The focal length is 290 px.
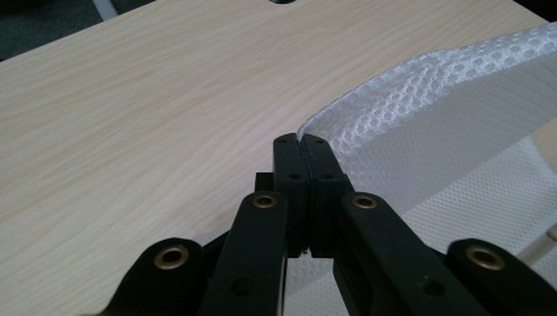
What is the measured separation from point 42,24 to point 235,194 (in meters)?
1.720

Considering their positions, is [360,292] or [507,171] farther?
[507,171]

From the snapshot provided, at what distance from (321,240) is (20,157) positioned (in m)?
0.322

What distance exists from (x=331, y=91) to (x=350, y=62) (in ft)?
0.168

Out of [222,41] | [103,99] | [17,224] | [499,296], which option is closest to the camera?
[499,296]

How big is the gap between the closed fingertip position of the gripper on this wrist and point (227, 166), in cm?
16.9

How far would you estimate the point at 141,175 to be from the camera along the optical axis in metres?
0.266

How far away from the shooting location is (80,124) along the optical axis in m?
0.290

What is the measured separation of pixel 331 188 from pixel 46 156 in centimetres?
30.6

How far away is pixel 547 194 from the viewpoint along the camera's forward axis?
26.3 cm

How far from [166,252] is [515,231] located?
0.302 m

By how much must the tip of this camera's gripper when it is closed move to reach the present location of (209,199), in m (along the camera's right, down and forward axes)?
(-0.072, 0.031, 0.144)

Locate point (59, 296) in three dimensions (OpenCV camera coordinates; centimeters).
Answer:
(-17.0, 10.9, 22.0)

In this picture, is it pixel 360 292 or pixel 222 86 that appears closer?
pixel 360 292

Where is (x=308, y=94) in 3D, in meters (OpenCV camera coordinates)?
(0.034, -0.069, 0.312)

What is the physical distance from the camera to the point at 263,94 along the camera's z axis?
311 mm

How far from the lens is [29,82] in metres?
0.314

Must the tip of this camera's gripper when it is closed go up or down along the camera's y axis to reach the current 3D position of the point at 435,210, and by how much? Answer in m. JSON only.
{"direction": "down", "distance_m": 0.039}

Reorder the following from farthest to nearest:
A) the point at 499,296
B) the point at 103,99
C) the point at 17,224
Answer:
the point at 103,99, the point at 17,224, the point at 499,296

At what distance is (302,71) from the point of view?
32.7 cm

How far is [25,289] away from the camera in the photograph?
0.728 feet

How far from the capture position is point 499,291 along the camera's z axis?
51 mm

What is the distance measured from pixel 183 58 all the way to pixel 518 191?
0.372m

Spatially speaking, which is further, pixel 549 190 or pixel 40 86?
pixel 40 86

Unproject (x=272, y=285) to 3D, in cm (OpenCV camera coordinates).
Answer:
(-0.1, 2.3, 5.1)

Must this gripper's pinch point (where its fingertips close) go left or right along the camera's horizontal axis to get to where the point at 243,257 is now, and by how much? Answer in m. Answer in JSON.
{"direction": "left", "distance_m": 0.017}

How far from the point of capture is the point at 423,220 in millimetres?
240
